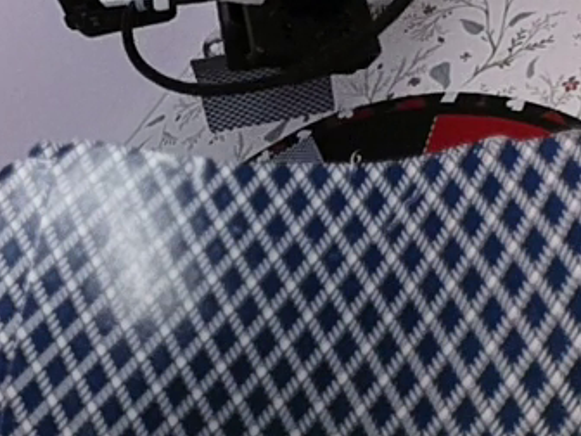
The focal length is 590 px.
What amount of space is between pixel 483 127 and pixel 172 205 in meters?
0.39

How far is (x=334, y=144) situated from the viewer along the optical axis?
0.49m

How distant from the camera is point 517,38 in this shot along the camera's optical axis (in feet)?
1.48

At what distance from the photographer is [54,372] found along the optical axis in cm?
5.6

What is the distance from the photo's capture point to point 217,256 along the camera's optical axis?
0.06 meters

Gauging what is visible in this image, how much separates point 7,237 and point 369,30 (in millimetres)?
234

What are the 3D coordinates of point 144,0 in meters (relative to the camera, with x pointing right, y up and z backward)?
(-0.061, 0.092, -0.232)

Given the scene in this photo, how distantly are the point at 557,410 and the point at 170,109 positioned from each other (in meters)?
0.65

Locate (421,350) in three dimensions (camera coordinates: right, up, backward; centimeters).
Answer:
(1.3, -1.3, -5.5)

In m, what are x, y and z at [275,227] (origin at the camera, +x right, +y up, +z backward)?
(-0.002, -0.001, -0.062)

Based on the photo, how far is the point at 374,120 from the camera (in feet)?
1.57

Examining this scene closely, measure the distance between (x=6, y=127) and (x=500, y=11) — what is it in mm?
502

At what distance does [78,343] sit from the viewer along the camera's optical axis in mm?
57

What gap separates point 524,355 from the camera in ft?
0.17

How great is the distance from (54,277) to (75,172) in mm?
12

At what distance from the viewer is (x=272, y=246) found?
6.1 centimetres

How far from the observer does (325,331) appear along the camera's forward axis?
5.7 cm
